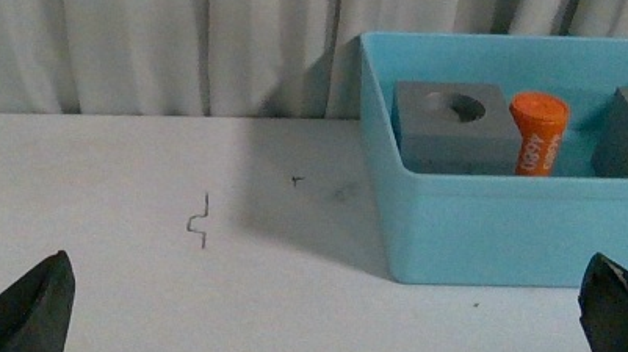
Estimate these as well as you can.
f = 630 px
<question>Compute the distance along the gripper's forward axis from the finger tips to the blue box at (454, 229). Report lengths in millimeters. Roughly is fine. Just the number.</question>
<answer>256</answer>
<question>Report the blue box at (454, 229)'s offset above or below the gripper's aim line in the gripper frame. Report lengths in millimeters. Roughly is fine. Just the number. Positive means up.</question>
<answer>-202</answer>
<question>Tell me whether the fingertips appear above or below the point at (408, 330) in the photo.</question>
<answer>Above</answer>
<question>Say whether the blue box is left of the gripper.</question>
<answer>No</answer>
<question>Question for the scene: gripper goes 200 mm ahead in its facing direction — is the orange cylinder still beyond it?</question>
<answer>Yes</answer>
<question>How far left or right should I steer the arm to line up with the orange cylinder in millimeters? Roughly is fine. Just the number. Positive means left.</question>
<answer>-218</answer>
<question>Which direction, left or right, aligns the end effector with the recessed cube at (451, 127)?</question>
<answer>right</answer>
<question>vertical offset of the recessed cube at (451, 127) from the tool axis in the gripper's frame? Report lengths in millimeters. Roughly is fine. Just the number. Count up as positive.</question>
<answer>-174</answer>
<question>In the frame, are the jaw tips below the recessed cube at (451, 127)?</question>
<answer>Yes</answer>
